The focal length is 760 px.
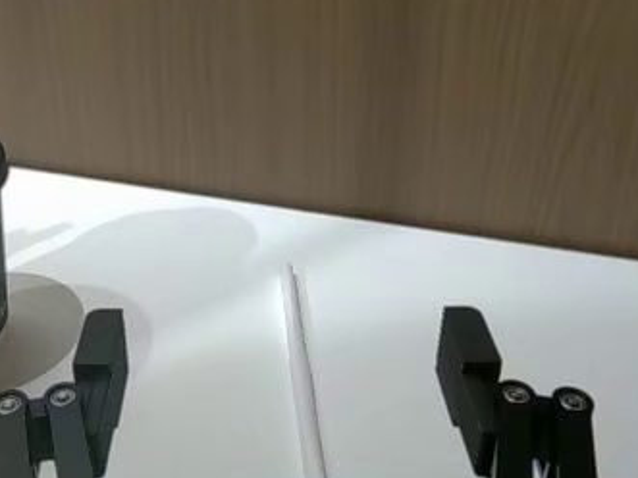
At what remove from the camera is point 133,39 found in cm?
43.0

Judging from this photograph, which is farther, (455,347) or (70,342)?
(70,342)

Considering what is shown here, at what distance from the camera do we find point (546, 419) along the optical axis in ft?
0.502

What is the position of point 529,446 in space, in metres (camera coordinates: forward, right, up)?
(0.148, 0.038, -0.038)

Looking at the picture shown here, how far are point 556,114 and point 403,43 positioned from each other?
86 mm

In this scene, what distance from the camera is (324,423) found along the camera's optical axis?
1.067 ft

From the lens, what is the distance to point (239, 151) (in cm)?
45.4

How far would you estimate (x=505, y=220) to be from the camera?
43.9cm

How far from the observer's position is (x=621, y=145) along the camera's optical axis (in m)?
0.401

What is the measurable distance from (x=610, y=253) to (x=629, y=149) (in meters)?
0.064

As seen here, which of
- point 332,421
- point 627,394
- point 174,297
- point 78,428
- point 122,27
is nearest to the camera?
point 78,428

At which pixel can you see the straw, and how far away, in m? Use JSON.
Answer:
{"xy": [303, 374], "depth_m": 0.346}

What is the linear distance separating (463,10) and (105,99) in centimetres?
22.1

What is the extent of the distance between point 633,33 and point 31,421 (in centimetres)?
33.1

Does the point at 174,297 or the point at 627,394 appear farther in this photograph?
the point at 174,297

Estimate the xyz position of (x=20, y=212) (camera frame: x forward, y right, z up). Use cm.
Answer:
(45.0, -18.4, 1.6)

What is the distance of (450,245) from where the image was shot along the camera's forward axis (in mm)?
436

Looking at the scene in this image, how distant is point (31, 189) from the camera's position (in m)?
0.474
